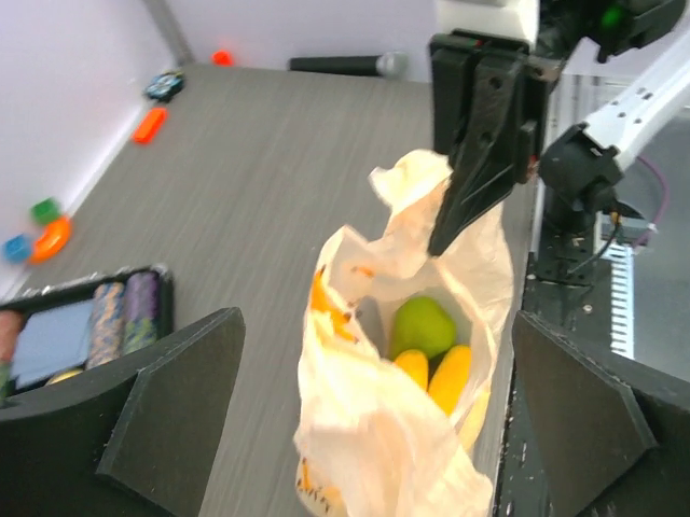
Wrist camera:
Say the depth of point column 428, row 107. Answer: 78.2 centimeters.
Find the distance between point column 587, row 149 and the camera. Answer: 48.9 centimeters.
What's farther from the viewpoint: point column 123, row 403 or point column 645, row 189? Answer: Point column 645, row 189.
